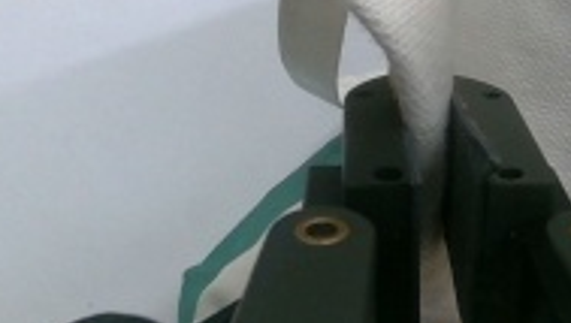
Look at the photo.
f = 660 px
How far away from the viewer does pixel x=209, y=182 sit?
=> roughly 30.6 cm
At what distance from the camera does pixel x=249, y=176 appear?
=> roughly 30.9 cm
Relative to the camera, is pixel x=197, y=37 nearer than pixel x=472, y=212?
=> no
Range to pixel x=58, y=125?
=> roughly 32.8 cm
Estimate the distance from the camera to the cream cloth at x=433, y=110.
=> roughly 9.9 cm
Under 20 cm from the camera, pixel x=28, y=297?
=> no
